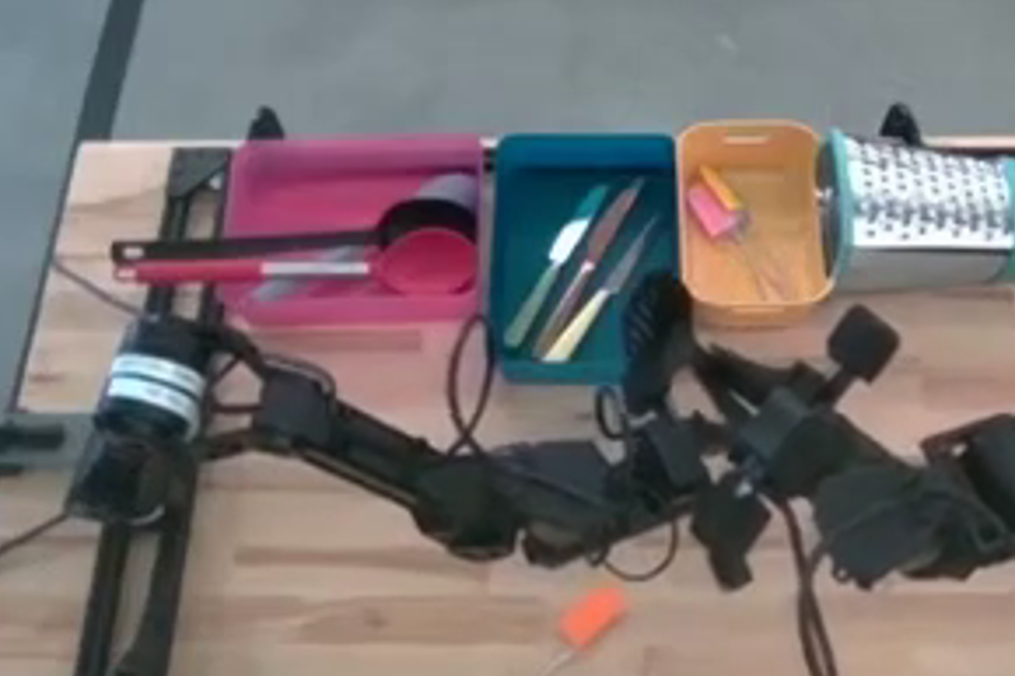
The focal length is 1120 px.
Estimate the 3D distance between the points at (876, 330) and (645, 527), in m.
0.23
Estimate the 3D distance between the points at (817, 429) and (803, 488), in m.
0.04
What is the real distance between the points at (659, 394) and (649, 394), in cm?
0.9
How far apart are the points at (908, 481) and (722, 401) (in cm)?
18.0
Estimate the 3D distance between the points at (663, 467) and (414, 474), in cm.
17.3
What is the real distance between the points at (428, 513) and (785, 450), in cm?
27.7
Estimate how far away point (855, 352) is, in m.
0.71
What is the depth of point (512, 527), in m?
0.78
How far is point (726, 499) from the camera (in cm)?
73.0
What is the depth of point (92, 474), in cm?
87.9
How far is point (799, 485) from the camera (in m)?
0.69
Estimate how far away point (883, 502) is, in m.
0.61
